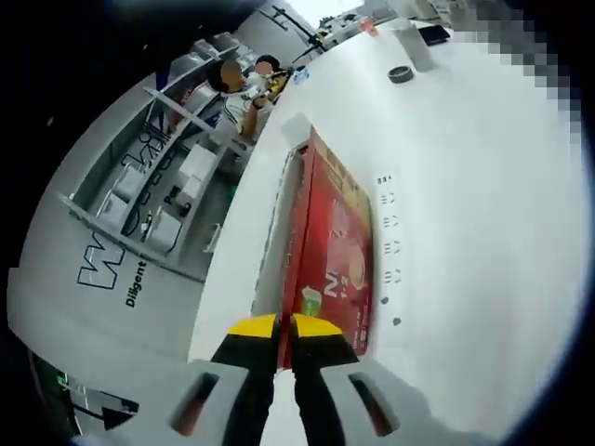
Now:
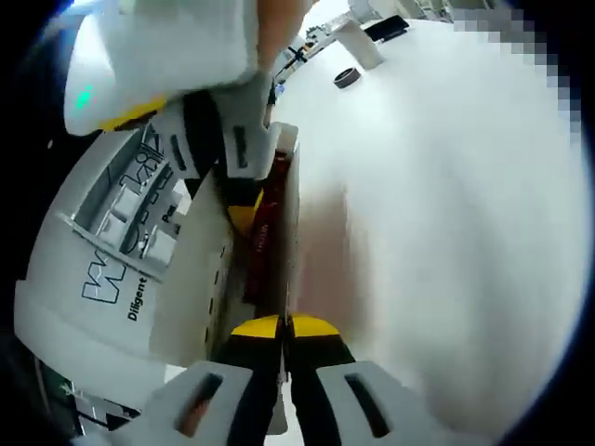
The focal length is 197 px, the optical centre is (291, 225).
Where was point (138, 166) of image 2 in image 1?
[142, 146]
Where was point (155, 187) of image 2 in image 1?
[159, 167]
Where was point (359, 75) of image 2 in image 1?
[413, 75]
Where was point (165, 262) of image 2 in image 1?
[169, 245]
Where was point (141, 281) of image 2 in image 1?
[140, 264]
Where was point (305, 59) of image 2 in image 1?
[325, 49]
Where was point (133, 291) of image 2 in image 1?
[132, 275]
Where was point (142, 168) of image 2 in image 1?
[146, 148]
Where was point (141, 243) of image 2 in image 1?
[144, 225]
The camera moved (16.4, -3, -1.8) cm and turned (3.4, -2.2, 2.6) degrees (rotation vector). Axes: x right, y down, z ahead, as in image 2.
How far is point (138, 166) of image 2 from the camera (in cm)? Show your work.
In image 1: (142, 146)
Lens distortion: too large to triangulate
Depth by eye ≈ 195.5 cm
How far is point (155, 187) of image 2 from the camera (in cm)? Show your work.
In image 1: (159, 167)
Lens distortion: too large to triangulate
Depth by eye ≈ 209.4 cm
